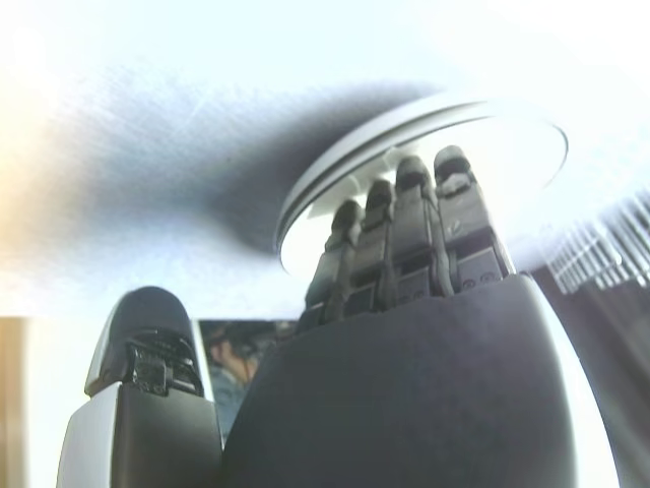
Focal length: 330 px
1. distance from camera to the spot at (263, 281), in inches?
Approximately 12.5 inches
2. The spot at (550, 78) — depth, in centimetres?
Approximately 19.0 centimetres
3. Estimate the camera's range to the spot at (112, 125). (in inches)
Approximately 4.9 inches
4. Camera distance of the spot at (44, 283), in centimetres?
Approximately 19.9 centimetres
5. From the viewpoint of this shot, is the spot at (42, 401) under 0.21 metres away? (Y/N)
N
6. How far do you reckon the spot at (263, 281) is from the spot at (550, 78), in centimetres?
Approximately 26.5 centimetres
